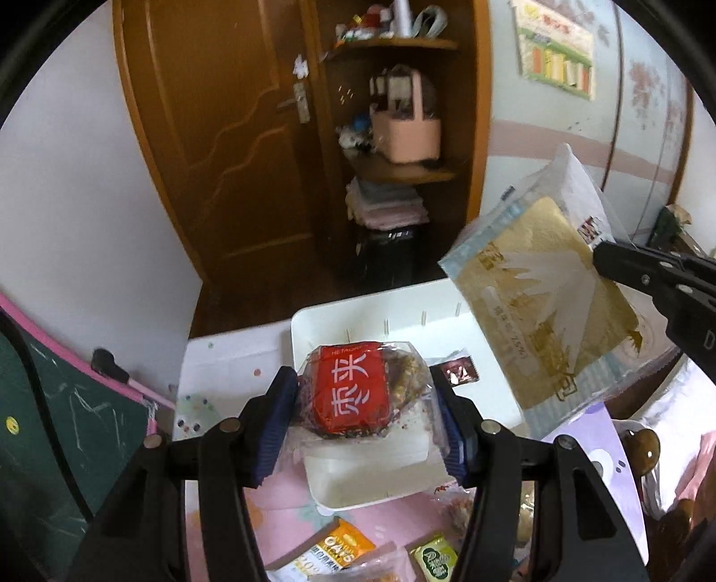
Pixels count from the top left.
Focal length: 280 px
### Which is at less depth: the large gold-and-blue snack bag seen at (x=537, y=309) or the pink tablecloth seen at (x=287, y=488)?
large gold-and-blue snack bag

### What is the depth value of the red label seen at (x=358, y=390), in millimetres?
94

### The white tray seen at (x=340, y=486) vs the spot at (x=301, y=69), which is nearer the lens?
white tray seen at (x=340, y=486)

### Is the spot at (x=142, y=364) more remote from the camera than the spot at (x=328, y=504)?
Yes

